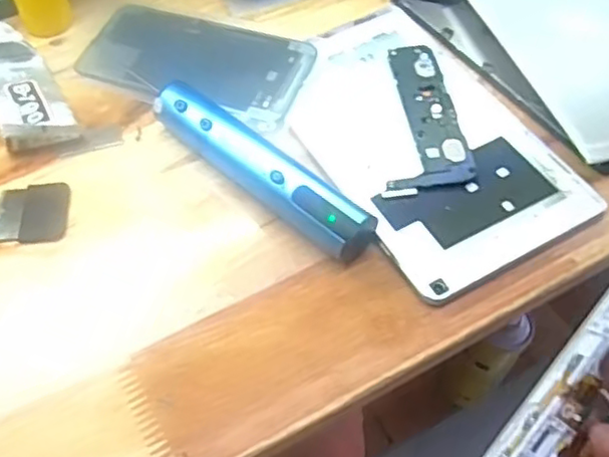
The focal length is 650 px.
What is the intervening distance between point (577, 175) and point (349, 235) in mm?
144

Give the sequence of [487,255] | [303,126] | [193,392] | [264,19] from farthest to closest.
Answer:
[264,19] > [303,126] > [487,255] > [193,392]

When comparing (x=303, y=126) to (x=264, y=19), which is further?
(x=264, y=19)

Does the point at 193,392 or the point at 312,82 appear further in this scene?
the point at 312,82

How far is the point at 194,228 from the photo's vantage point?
0.363 metres

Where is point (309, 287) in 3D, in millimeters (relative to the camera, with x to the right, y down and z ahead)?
(2, 31, 343)

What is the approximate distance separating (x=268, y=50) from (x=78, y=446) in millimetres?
264

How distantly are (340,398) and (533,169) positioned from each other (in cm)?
17.8

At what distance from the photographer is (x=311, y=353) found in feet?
1.060

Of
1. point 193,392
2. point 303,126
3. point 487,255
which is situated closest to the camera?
point 193,392

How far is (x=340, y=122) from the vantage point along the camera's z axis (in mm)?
403

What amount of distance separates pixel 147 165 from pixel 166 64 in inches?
3.00

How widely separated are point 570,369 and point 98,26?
1.297ft

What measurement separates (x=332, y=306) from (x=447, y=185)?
10.1 centimetres

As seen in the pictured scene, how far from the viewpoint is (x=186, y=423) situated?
0.302 m

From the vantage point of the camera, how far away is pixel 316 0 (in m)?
0.465

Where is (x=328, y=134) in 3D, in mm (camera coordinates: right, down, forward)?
(15, -58, 397)

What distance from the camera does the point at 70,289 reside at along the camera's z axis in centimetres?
34.1

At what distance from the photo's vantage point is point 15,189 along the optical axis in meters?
0.372

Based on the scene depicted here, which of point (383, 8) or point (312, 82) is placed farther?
point (383, 8)

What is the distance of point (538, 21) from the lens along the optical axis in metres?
0.438

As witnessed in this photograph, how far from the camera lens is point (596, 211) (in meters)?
0.363

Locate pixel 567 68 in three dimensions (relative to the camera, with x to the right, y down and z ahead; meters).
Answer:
(0.164, -0.100, 0.414)
